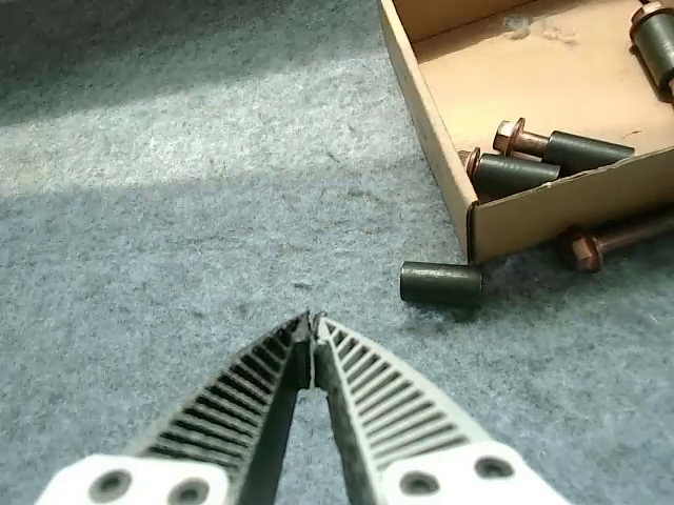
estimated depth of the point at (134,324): 250mm
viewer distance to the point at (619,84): 235mm
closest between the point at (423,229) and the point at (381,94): The point at (423,229)
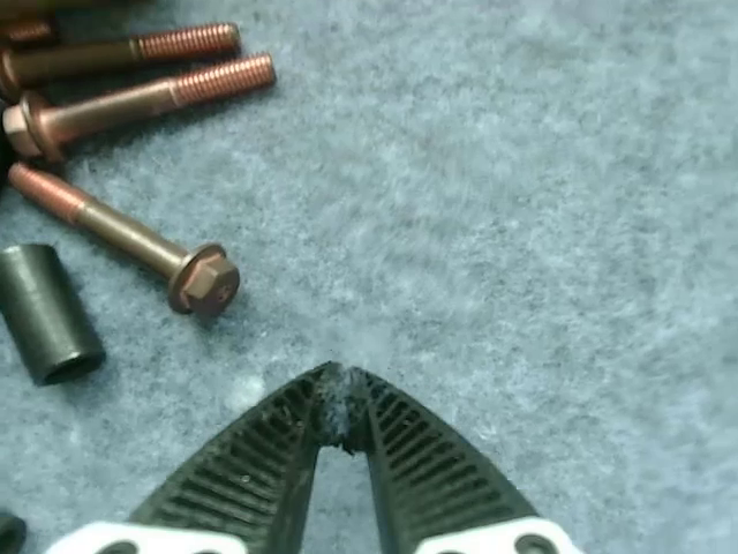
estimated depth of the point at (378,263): 143mm
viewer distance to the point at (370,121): 150mm
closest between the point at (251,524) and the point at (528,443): The point at (251,524)
